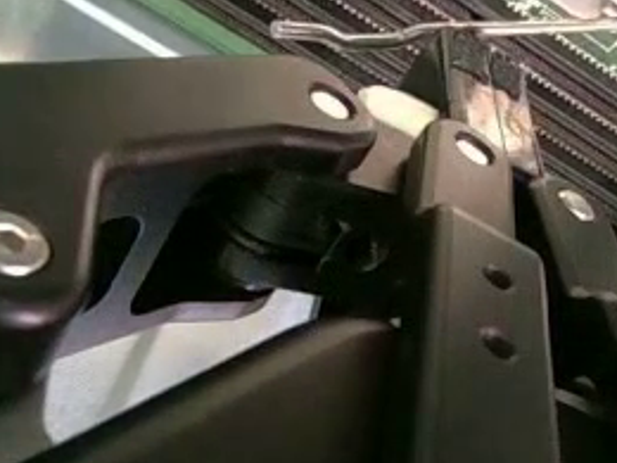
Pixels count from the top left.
How far into the scene is the spot at x=423, y=191, counting from the camera?
[A] 5.8cm
[B] 3.0cm
[C] 11.4cm
[C]

How far away from the viewer does the spot at x=535, y=105 sit?
[A] 19.1cm
[B] 63.0cm
[C] 34.7cm
[A]

Determine the distance from the spot at x=535, y=105 to the spot at x=497, y=10.
[A] 4.1cm
[B] 2.1cm
[B]

What is the depth value of the spot at x=141, y=433?
[A] 13.5cm
[B] 7.2cm
[C] 3.8cm
[B]

which one is more distant the spot at x=15, y=17 or the spot at x=10, y=96
[A] the spot at x=10, y=96
[B] the spot at x=15, y=17
[B]

What's the distance to the spot at x=584, y=60 from the camera position?
[A] 18.6cm
[B] 28.8cm
[A]

